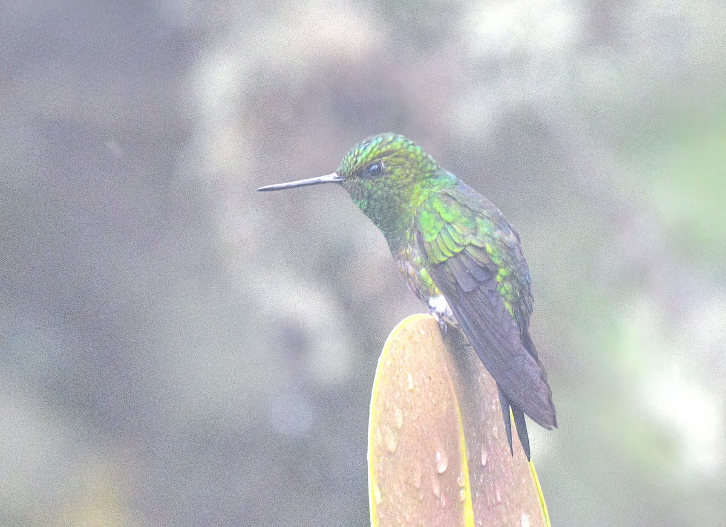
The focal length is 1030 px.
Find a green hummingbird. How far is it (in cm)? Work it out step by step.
Pixel: (454, 261)
Edges: (367, 139), (556, 423)
Apparent size = sqrt((556 - 367)^2 + (423 - 139)^2) = 341 px
Real size ≈ 7.3 cm
Depth = focal length * real size / apparent size = 1030 * 7.3 / 341 = 22.0 cm
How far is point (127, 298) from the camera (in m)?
0.259
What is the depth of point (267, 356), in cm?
27.4
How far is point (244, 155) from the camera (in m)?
0.279
